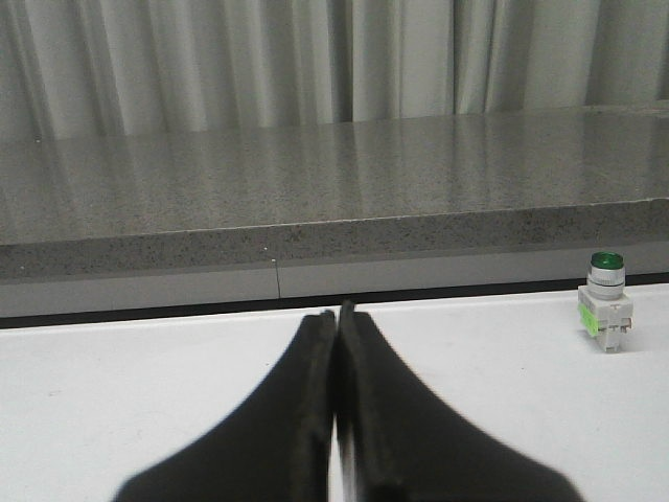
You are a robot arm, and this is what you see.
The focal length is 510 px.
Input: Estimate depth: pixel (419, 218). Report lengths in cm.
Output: 50.7 cm
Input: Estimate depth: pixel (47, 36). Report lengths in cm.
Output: 104.3 cm
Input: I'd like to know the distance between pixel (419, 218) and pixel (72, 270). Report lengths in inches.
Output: 13.9 in
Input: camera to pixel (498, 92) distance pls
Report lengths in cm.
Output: 111.1 cm
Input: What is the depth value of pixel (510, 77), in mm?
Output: 1125 mm
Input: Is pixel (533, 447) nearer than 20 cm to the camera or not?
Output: no
